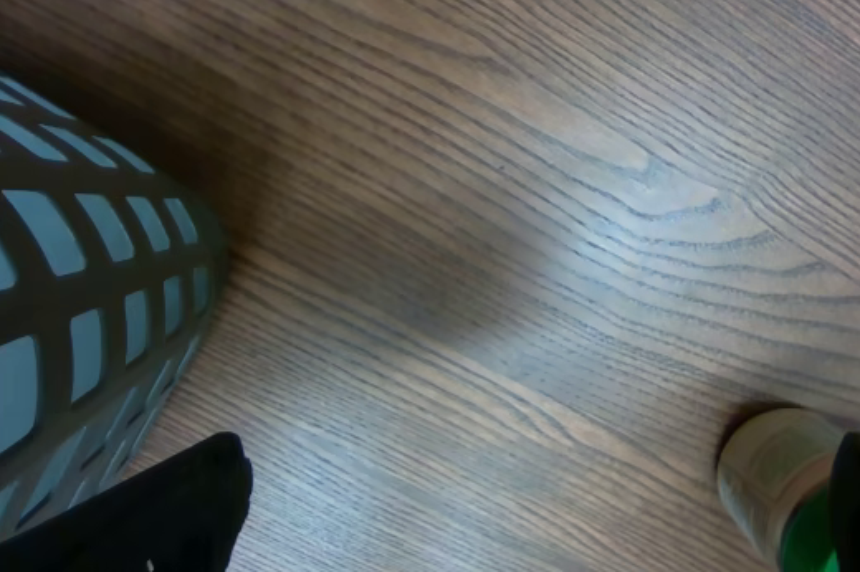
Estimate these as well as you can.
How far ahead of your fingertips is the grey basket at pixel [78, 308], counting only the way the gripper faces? 3.1cm
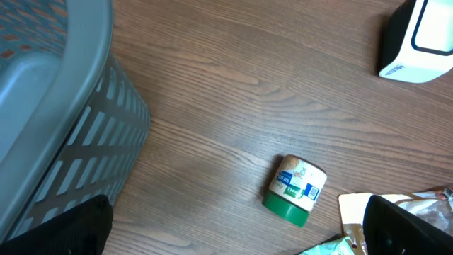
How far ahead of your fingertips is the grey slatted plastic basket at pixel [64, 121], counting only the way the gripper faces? 2.0cm
